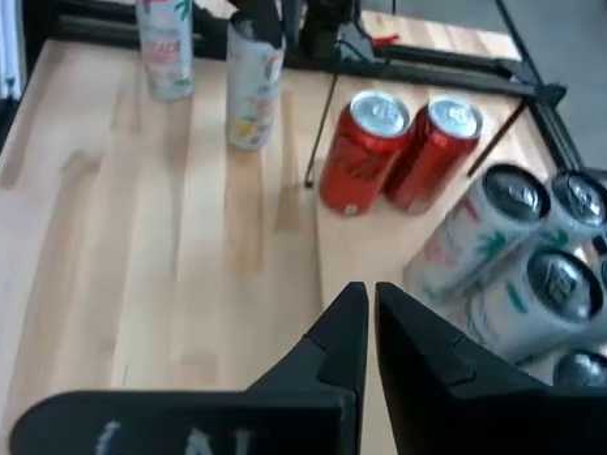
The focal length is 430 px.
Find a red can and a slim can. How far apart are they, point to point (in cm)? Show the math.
Red can: at (373, 123), depth ≈ 35.9 cm
Slim can: at (537, 307), depth ≈ 26.4 cm
Difference across the image ≈ 16.8 cm
Depth difference = 35.9 - 26.4 = 9.5 cm
Straight-line distance = sqrt(difference across the image^2 + depth difference^2) = sqrt(16.8^2 + 9.5^2) = 19.3 cm
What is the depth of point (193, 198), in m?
0.473
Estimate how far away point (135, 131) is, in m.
0.502
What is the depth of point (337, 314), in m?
0.084
